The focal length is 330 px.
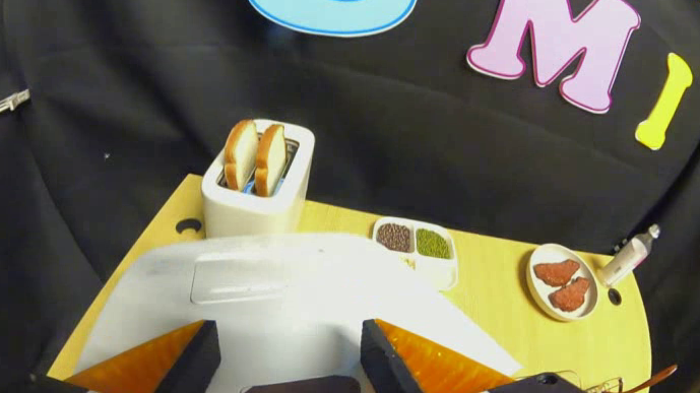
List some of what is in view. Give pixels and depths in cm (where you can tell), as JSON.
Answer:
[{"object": "white rice cooker", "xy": [284, 303]}, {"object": "wooden table", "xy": [508, 293], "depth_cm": 55.3}, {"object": "bottle", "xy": [630, 255]}, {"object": "white toaster", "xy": [253, 204], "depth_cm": 39.3}]

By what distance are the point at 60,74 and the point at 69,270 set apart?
60.0 cm

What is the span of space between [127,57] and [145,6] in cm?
11.9

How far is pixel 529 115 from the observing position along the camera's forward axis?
54.5cm

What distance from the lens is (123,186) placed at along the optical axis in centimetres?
63.7

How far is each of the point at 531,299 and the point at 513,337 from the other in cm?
11.3

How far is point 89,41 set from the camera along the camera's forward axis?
391mm

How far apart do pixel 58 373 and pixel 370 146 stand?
2.227 ft

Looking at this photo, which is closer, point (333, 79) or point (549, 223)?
point (333, 79)

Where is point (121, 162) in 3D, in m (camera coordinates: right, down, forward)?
(-0.507, -0.085, 0.595)

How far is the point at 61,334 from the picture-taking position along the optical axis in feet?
1.944

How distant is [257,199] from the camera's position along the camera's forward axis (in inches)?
15.77

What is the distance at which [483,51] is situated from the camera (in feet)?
1.550

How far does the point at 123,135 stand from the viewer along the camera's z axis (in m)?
0.549

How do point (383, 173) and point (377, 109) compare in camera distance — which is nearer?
point (377, 109)

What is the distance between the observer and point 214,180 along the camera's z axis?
40.2 centimetres

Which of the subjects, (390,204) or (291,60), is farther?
(390,204)

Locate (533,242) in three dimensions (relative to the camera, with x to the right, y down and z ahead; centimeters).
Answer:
(49.4, 13.6, 75.8)
